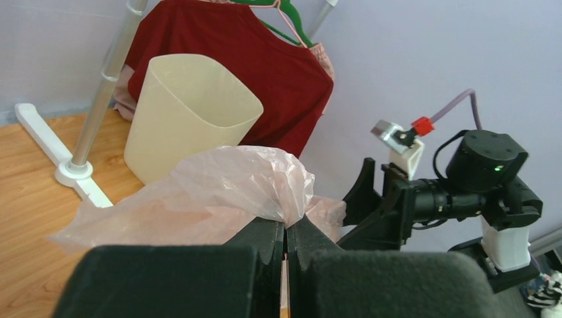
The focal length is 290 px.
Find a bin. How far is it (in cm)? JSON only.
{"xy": [185, 112], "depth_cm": 49.7}
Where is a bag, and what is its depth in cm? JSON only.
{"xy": [219, 193], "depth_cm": 11.7}
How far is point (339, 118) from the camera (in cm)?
82.3
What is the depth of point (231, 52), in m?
0.646
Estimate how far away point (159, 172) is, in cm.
60.3
